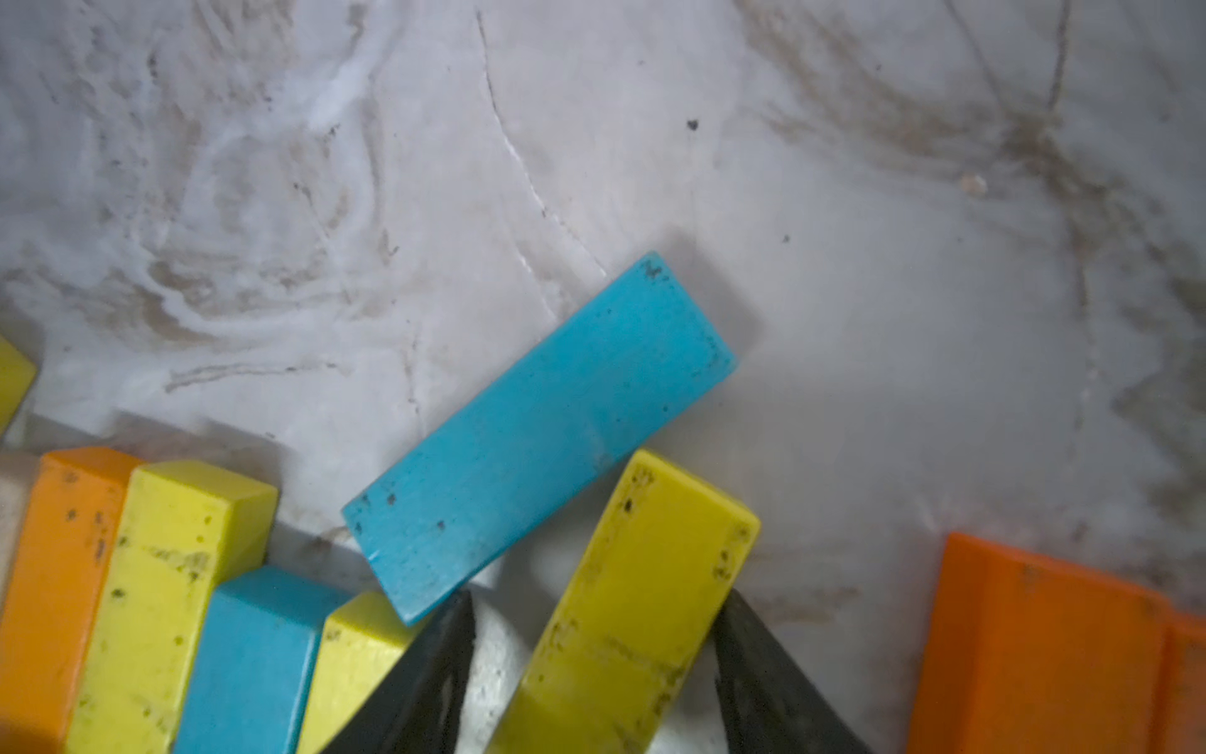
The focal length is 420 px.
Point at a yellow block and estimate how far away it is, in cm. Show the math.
Position in the image: (639, 589)
Edges: (561, 599), (693, 665)
Size in the image = sqrt((693 - 561)^2 + (665 - 599)^2) = 148 px
True size: about 2.8 cm
Depth = focal length * true size / size in the image = 420 * 2.8 / 148 = 7.9 cm
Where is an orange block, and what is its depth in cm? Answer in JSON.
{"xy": [1056, 651], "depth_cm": 7.7}
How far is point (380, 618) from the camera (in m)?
0.10
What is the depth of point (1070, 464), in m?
0.09
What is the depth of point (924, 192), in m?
0.10
